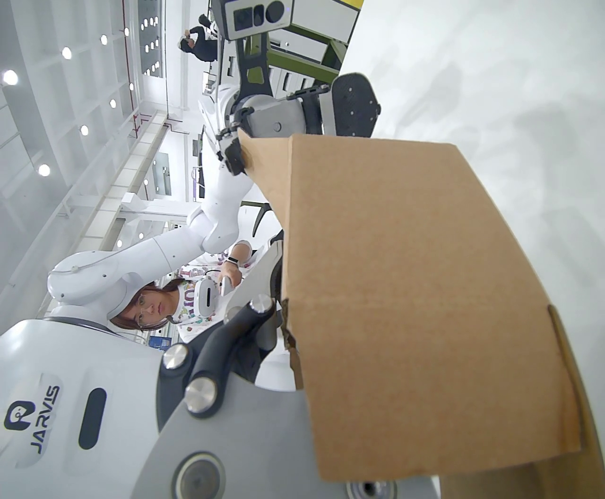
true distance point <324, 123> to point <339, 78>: 3.8 cm
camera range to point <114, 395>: 28.8 cm
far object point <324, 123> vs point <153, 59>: point <153, 59>
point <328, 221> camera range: 7.5 cm
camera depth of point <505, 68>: 18.6 cm
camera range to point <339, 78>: 18.1 cm
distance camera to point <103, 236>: 485.2 cm
